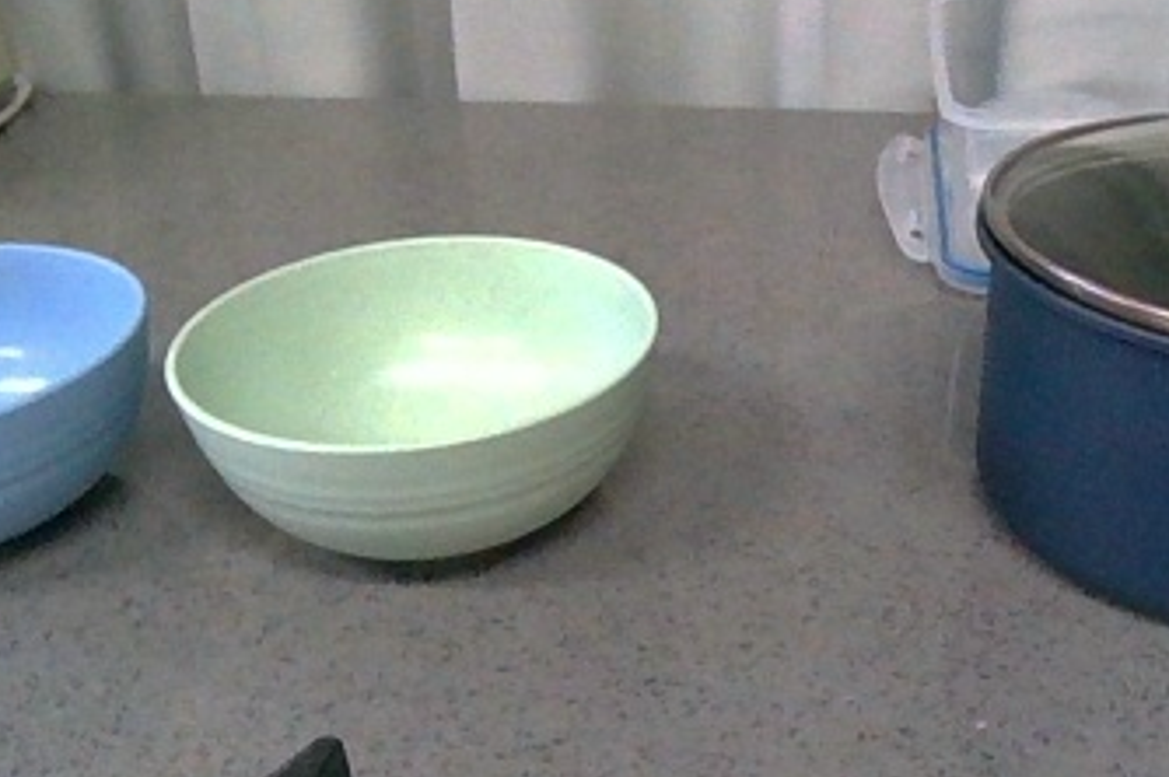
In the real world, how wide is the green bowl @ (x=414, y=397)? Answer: ~0.123 m
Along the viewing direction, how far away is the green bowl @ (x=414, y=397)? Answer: ~0.447 m
